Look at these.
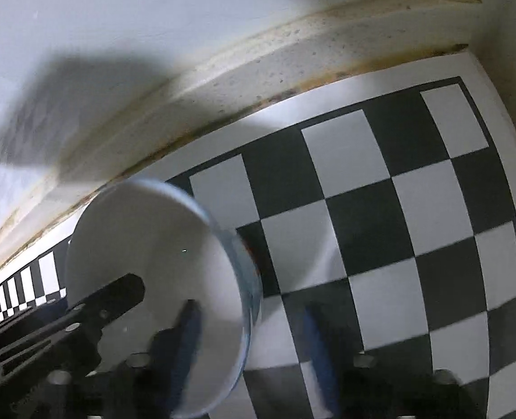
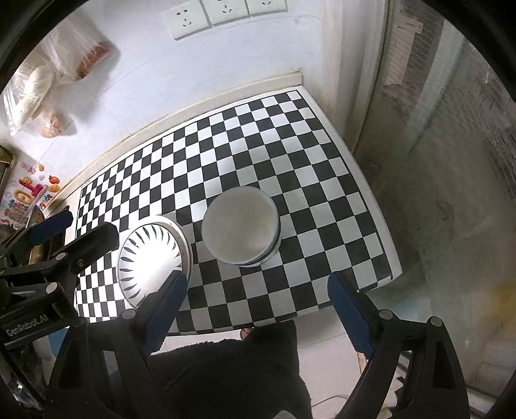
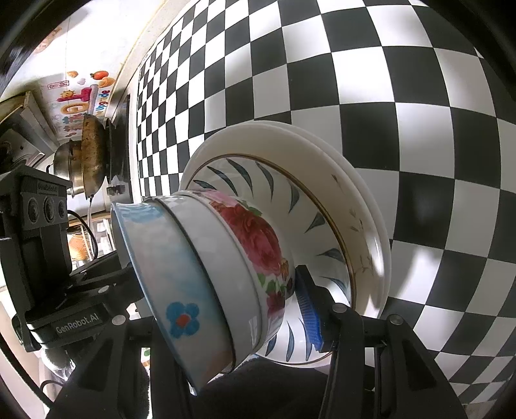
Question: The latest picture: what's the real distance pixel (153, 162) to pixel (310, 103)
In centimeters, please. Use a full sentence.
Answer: Between pixel (153, 162) and pixel (310, 103), the distance is 35.1 cm.

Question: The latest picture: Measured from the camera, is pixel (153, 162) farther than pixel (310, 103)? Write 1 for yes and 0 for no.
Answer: 1

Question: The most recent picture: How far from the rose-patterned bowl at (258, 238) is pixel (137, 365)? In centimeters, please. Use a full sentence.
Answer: Going straight from pixel (137, 365) to the rose-patterned bowl at (258, 238) covers 8.4 cm.

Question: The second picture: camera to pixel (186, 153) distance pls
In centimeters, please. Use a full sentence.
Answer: Pixel (186, 153) sits 46.3 cm from the camera.

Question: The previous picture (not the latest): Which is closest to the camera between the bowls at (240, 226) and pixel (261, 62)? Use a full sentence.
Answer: Of the two, the bowls at (240, 226) and pixel (261, 62), the one nearest the camera is the bowls at (240, 226).

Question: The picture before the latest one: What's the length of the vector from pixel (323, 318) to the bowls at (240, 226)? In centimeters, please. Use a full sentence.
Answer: A straight line from pixel (323, 318) to the bowls at (240, 226) would be 102.3 cm long.

